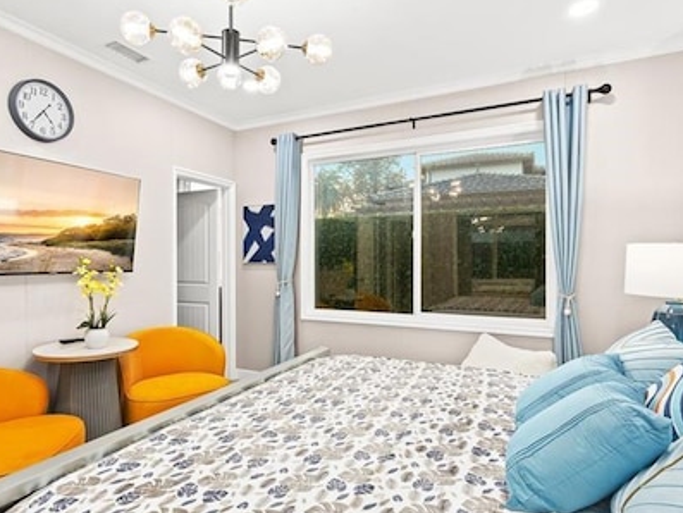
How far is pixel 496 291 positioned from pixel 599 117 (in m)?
1.48

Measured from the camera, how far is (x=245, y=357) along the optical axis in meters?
4.66

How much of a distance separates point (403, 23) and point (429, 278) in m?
2.06

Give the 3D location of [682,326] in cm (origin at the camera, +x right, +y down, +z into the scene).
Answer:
(194, 41, 270)

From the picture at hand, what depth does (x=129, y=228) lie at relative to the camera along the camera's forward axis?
3.37 m

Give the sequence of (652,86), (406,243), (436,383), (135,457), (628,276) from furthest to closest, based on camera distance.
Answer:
(406,243)
(652,86)
(628,276)
(436,383)
(135,457)

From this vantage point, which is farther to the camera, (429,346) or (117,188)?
(429,346)

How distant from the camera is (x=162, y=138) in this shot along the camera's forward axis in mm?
3786

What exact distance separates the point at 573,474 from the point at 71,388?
2698 millimetres

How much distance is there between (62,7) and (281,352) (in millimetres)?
3213

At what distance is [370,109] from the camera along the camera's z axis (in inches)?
163

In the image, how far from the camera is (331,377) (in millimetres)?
2408

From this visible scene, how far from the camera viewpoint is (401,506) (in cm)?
117

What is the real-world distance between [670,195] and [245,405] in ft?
10.4

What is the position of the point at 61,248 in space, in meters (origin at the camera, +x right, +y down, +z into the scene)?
(-1.94, -0.05, 2.88)

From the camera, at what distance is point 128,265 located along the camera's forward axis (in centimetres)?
337

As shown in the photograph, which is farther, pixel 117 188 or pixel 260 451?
pixel 117 188

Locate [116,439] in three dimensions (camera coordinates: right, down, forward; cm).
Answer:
(-82, 66, 152)

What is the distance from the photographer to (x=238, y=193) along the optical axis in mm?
4667

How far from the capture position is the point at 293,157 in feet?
14.1

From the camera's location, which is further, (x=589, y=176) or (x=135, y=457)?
(x=589, y=176)

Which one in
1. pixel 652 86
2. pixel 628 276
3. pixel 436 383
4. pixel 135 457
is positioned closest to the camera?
pixel 135 457

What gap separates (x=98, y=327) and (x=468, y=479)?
99.4 inches
